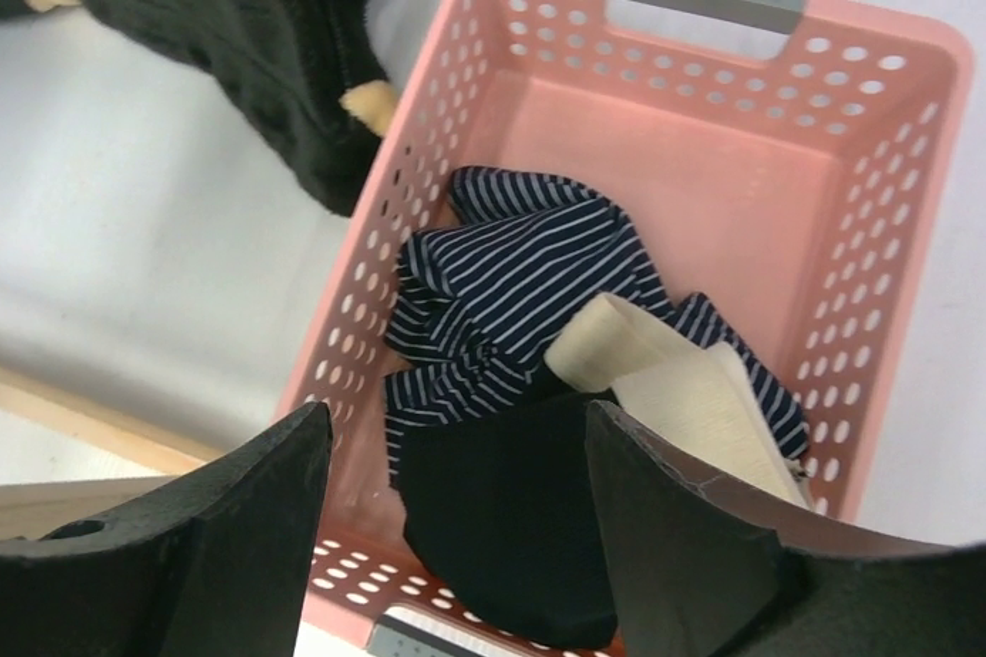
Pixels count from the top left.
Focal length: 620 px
From the end effector fingertips to the striped cloth near <501, 276> it is 121mm.
Only counting the approach direction, the pink basket near <769, 162> is forward of the fingertip plane by 192mm.
Horizontally, the pink basket near <769, 162> is offset from the gripper to the right.
